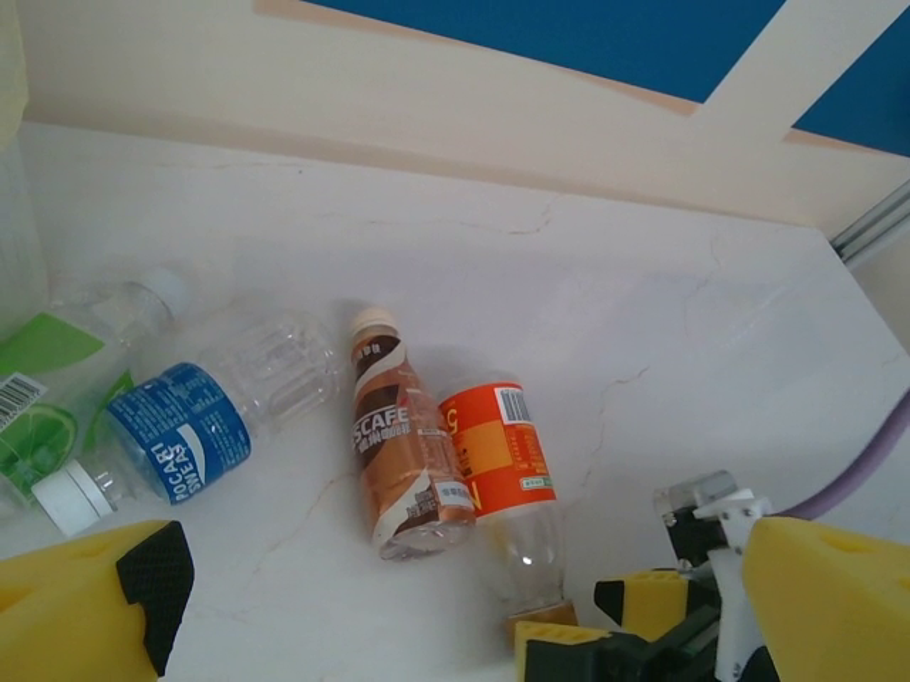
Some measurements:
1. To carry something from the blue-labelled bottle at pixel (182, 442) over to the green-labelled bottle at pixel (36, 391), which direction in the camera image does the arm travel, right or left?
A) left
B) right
A)
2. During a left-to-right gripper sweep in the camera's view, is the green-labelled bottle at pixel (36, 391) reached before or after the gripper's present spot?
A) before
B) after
A)
